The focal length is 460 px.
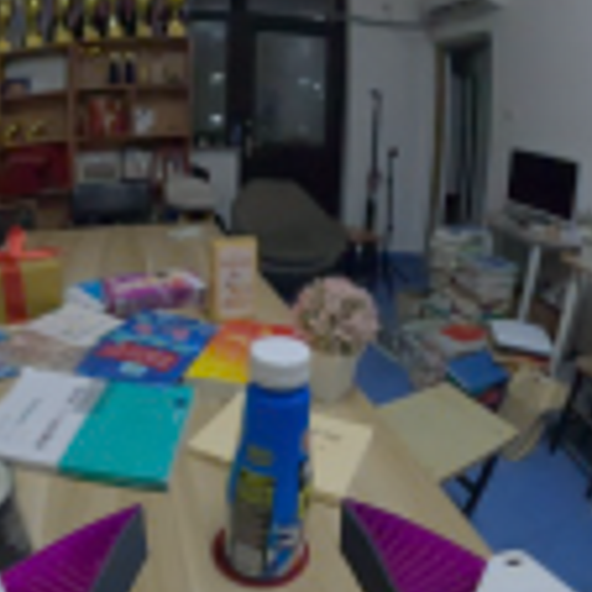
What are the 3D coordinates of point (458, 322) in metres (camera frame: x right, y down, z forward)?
(0.812, 0.117, 2.179)

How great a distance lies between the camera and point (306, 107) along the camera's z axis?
346.0 cm

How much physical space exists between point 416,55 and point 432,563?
4268 mm

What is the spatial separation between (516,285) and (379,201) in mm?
1588

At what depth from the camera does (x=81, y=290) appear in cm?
95.1

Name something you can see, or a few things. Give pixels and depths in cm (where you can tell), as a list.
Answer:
- teal folder (133, 432): 49.8 cm
- monitor (547, 191): 238.8 cm
- bottle (275, 463)

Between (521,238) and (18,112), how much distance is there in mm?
3347

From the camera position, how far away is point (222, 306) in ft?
2.822

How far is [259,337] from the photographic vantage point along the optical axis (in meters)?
0.760

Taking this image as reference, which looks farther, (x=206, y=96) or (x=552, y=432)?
(x=206, y=96)

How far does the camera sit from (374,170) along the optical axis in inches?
148.75

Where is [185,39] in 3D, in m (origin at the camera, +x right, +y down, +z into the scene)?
(-0.697, -1.785, 2.726)

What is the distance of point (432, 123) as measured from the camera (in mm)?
3830

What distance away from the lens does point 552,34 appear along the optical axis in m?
2.162

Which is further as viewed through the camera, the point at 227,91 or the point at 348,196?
the point at 348,196

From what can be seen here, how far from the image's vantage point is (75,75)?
2.615 metres

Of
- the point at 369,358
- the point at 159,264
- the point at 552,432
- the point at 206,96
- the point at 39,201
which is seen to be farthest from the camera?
the point at 206,96

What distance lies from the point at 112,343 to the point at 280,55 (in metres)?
3.247
